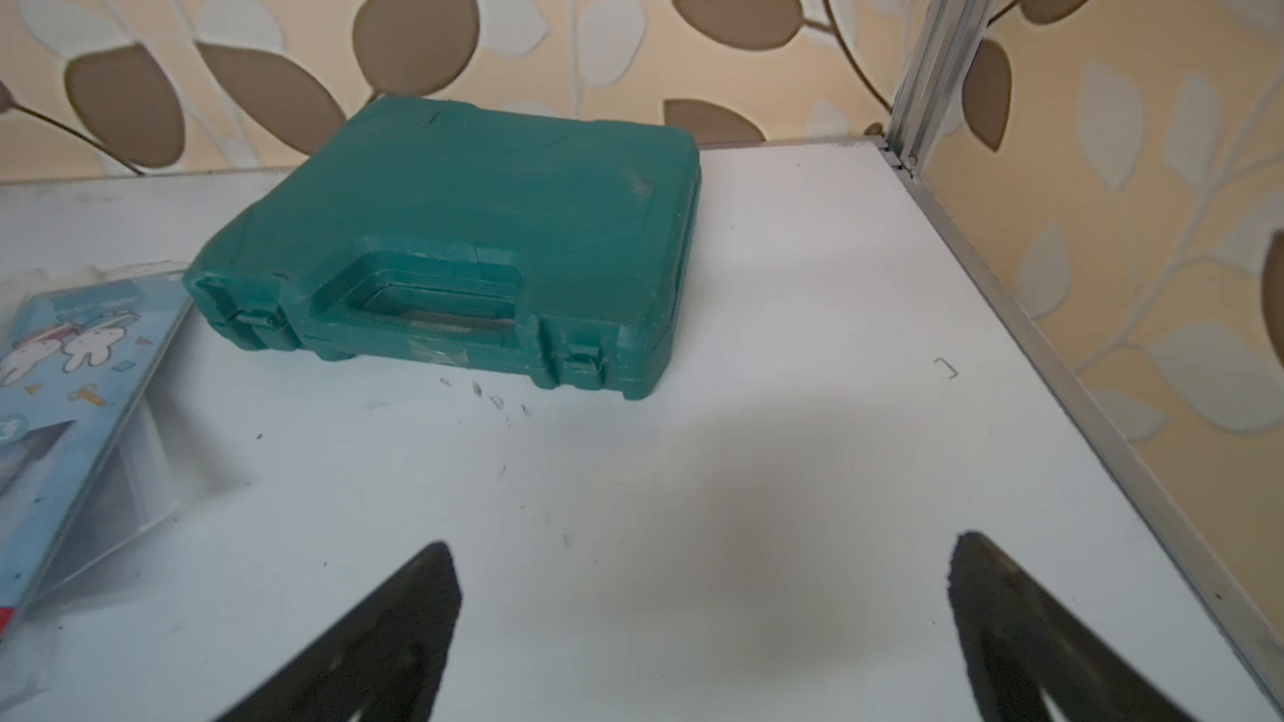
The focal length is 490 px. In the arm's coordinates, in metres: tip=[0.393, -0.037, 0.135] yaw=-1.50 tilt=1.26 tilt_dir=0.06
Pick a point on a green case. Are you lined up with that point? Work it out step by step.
Green case: pixel (481, 239)
Where the gripper would land if lowered straight down: (686, 698)
Error right in the image ≈ -0.114 m
Error up in the image ≈ 0.173 m
Image right, in the arm's axes = (cos(yaw), sin(yaw)) = (cos(-1.50), sin(-1.50)) = (0.071, -0.997)
Image up, in the arm's axes = (-sin(yaw), cos(yaw)) = (0.997, 0.071)
Move = error right × image right + error up × image up = -0.114 × (0.071, -0.997) + 0.173 × (0.997, 0.071) = (0.164, 0.126) m
Target = tip + move = (0.393, -0.037) + (0.164, 0.126) = (0.557, 0.089) m
Distance to move = √(0.164² + 0.126²) = 0.207 m
Lined up (within 0.02 m)? 0.207 ≥ 0.02, so no
